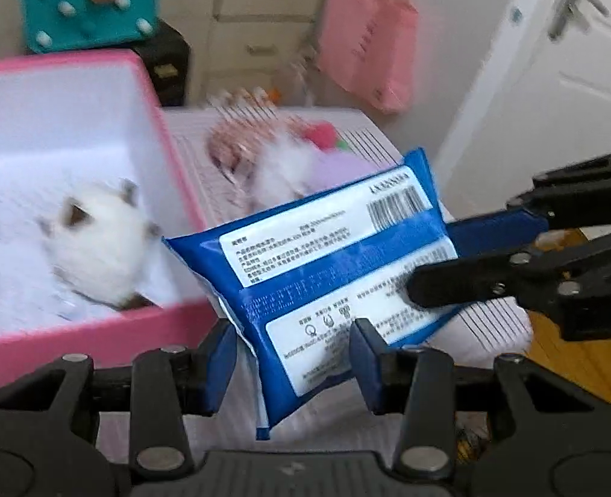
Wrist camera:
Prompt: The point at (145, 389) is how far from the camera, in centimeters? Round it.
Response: 9 centimeters

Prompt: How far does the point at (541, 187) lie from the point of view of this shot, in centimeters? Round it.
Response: 21 centimeters

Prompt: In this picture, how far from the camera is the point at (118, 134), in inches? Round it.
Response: 17 inches

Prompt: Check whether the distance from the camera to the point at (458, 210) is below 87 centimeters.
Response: No

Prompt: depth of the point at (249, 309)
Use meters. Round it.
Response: 0.17 meters

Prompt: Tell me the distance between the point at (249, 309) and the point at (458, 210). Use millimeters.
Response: 1181 millimeters

